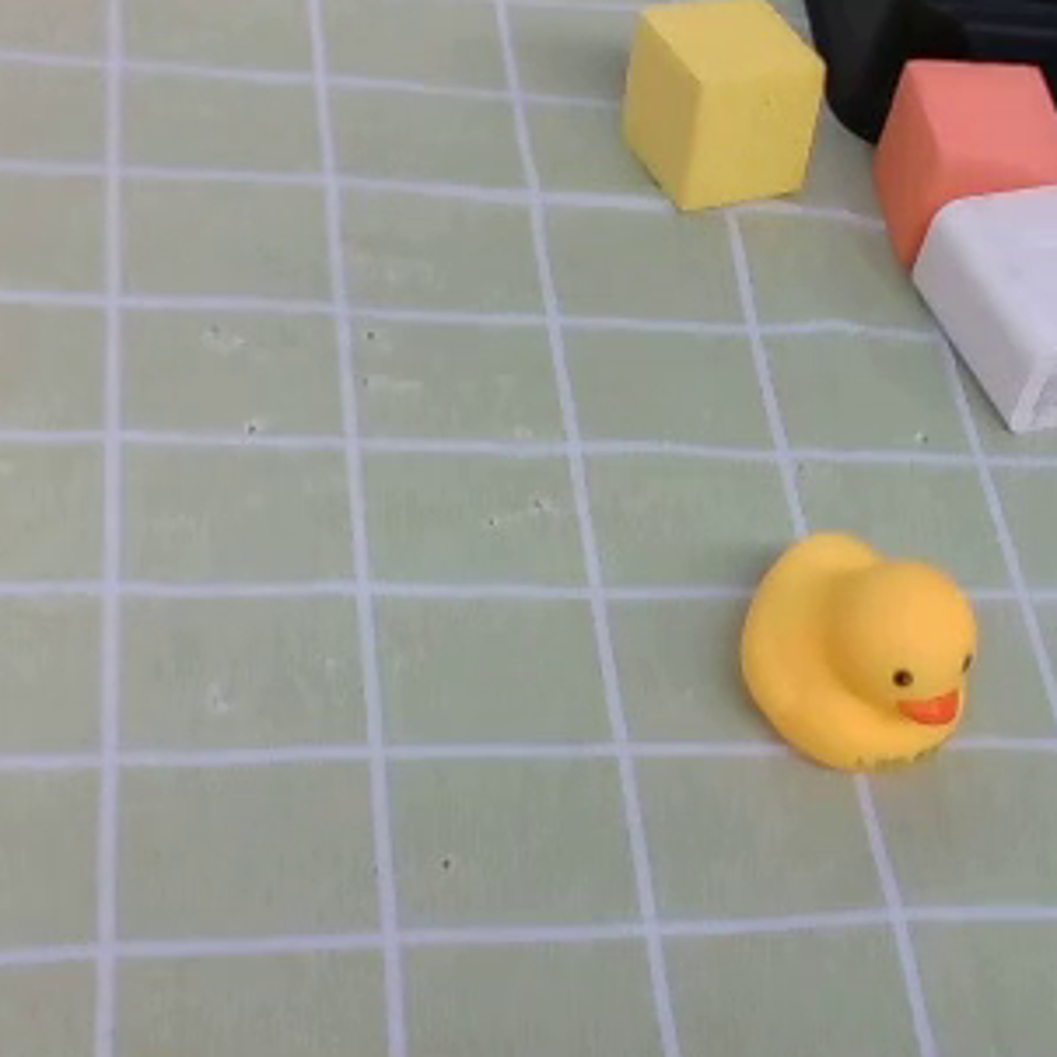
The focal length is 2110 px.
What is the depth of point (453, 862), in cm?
39.1
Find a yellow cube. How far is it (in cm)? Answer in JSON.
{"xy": [719, 99], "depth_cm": 49.9}
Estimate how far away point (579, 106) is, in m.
0.539
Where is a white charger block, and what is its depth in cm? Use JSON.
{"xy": [1048, 306], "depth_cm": 48.7}
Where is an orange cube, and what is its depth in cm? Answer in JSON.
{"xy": [971, 148], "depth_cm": 50.7}
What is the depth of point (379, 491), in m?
0.444
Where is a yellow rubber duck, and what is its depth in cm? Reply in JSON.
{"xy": [855, 656], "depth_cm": 40.4}
